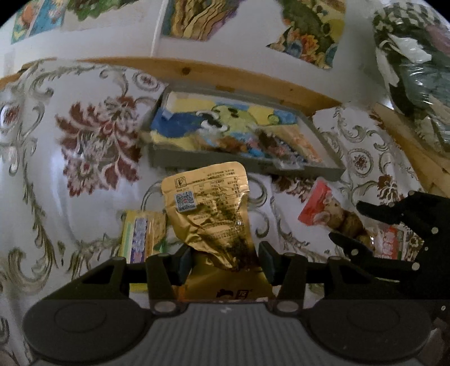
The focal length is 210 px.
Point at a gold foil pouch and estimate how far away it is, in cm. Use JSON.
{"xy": [205, 200], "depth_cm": 14.3}
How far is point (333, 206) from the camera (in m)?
0.202
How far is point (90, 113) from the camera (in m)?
0.258
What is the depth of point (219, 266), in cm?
13.5
